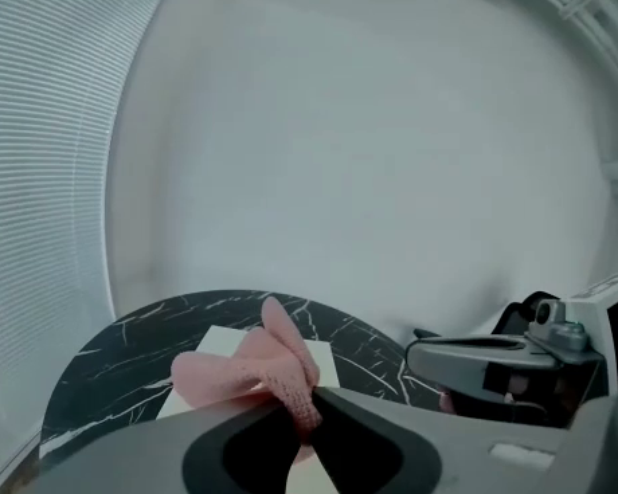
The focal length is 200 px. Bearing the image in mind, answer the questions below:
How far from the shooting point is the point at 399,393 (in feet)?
1.109

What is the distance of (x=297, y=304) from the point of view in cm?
65.7

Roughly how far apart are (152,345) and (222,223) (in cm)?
72.4

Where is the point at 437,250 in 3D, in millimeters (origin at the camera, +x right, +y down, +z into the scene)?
(598, -1, 863)

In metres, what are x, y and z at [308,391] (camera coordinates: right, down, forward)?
(0.000, 0.068, 0.081)

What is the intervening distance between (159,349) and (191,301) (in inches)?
8.38

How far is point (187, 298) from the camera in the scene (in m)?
0.524

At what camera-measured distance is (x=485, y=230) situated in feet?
2.704

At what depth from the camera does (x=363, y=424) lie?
0.054 m

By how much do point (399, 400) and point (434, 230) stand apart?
0.772 metres

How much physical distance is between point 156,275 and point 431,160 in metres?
1.570

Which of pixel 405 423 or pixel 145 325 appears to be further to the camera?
pixel 145 325

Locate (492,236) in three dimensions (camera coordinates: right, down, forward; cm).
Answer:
(91.1, -8.8, 82.3)

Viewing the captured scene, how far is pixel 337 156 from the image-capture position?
864mm

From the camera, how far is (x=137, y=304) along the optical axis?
3.197 ft

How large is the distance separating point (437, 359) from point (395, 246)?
828mm

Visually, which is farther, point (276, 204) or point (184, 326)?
point (276, 204)

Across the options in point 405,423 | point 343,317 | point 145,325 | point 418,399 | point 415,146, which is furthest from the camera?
point 415,146

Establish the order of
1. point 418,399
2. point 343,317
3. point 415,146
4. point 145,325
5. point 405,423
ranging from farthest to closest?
point 415,146 → point 343,317 → point 145,325 → point 418,399 → point 405,423

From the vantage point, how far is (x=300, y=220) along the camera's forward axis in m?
0.916

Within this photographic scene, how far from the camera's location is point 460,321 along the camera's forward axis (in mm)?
886

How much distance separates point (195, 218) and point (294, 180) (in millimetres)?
541

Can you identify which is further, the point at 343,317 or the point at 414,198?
the point at 414,198
